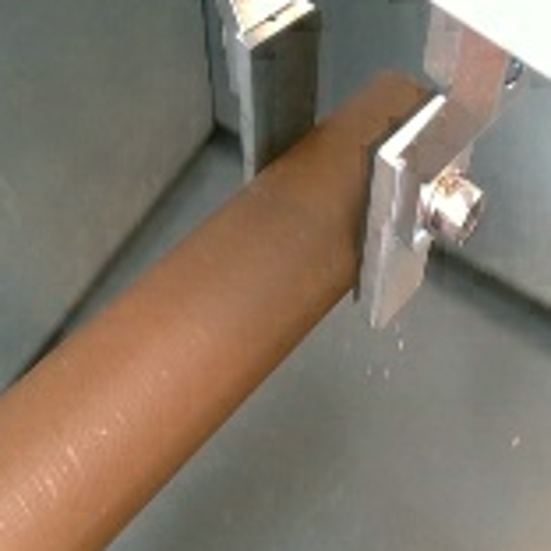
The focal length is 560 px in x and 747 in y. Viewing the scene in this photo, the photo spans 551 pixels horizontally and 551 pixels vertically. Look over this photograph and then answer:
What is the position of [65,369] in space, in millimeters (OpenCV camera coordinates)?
(-45, 15, 118)

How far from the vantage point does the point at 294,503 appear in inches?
8.32

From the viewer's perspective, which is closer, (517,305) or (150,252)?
(517,305)

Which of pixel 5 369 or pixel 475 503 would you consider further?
pixel 5 369

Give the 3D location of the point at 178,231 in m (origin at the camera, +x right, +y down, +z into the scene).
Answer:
(-0.049, -0.016, 0.284)

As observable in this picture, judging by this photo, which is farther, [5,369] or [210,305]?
[5,369]

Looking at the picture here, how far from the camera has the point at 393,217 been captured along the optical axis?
12.2 cm

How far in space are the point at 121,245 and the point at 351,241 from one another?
16.2 cm

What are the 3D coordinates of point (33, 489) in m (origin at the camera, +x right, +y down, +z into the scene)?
(-0.047, 0.031, 0.105)

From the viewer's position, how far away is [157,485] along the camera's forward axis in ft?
0.394

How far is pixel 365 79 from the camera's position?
275mm

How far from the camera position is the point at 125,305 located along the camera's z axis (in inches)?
5.02

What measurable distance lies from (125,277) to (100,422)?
0.163m

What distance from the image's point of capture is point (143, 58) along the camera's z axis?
0.935 feet

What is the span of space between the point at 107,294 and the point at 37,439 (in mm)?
161

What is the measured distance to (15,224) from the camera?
0.243 meters

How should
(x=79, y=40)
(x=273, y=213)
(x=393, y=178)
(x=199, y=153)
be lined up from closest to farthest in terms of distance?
1. (x=393, y=178)
2. (x=273, y=213)
3. (x=79, y=40)
4. (x=199, y=153)

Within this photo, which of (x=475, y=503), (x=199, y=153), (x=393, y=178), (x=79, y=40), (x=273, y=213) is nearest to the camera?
(x=393, y=178)

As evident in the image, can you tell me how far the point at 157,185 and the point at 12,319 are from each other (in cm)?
8.6

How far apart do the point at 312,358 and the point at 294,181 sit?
0.110 meters

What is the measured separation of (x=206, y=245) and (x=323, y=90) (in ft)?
0.549

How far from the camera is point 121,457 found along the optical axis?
11.3 cm

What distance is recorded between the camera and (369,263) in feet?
0.436
